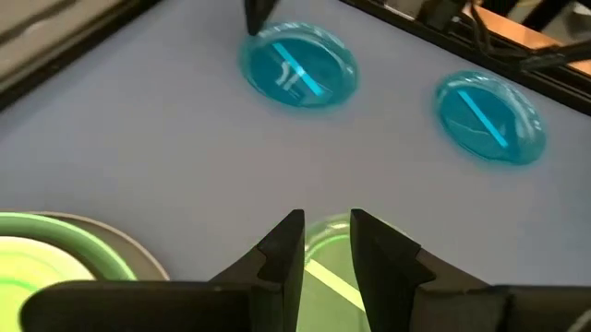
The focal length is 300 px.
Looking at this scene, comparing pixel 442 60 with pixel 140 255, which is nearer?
pixel 140 255

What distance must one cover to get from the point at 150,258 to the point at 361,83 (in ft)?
1.06

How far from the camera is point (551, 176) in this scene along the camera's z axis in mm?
381

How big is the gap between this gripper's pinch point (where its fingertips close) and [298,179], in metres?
0.21

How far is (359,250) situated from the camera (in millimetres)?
91

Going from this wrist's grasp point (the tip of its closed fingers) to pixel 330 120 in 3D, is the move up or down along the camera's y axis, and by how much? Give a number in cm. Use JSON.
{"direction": "up", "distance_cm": 7.8}

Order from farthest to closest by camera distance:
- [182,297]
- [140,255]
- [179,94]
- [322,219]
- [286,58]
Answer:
[286,58] → [179,94] → [322,219] → [140,255] → [182,297]

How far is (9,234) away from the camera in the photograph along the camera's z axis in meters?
0.22

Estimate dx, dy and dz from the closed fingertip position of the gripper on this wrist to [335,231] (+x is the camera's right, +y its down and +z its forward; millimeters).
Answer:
(27, 43, 187)

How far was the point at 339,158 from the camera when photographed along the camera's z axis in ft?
1.12

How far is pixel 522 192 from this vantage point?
0.36 m

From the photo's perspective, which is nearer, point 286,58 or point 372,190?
point 372,190

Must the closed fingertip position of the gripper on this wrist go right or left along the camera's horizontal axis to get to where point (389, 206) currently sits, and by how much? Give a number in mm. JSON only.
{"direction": "right", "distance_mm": 88}

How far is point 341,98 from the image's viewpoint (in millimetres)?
386

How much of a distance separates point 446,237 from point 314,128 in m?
0.19

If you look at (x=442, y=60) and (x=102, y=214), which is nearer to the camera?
(x=102, y=214)

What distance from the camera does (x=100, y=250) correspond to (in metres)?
0.22

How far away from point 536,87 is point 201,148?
0.50 metres

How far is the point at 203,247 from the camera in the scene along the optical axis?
270mm

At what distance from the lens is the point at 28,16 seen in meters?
0.35

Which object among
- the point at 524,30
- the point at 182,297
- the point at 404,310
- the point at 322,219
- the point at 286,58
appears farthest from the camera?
the point at 524,30

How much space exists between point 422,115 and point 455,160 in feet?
0.24

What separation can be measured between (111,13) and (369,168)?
0.38 metres

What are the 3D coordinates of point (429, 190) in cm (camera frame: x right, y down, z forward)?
(15.0, 2.4, 34.0)

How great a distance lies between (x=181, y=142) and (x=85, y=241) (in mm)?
130

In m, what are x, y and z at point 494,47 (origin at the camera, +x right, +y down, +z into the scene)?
(0.314, -0.195, 0.474)

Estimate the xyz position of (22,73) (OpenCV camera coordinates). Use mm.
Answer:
(-289, -100, 311)
